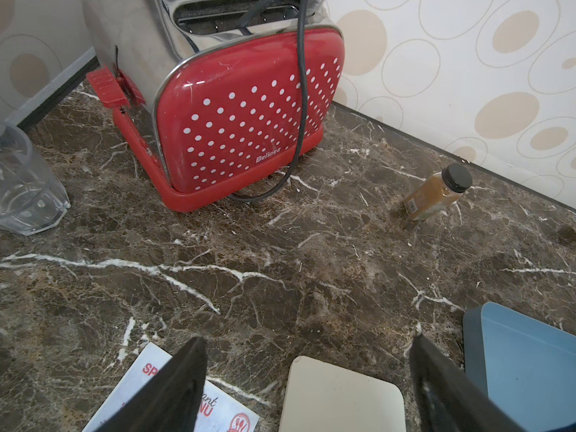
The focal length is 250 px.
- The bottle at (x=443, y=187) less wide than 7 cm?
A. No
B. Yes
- B
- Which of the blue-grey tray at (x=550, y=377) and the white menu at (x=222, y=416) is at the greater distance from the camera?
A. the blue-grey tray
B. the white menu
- A
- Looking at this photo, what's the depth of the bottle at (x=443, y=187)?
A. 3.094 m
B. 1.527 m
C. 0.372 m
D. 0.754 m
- C
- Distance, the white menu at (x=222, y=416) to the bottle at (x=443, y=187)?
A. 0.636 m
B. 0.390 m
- B
